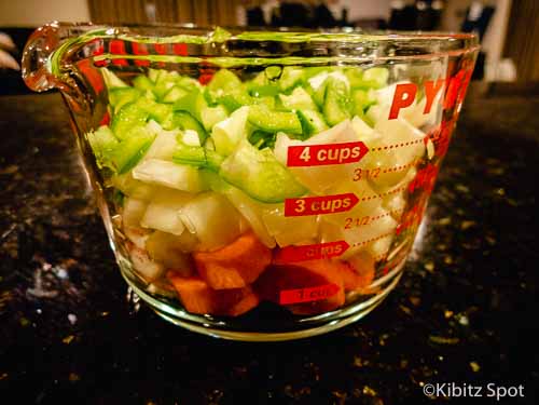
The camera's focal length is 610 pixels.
Actual length of the red measurement marking @ (326, 154), please.
1.1 inches
If I'm looking through this camera, how far away is the red measurement marking @ (326, 154)?
8.3 inches
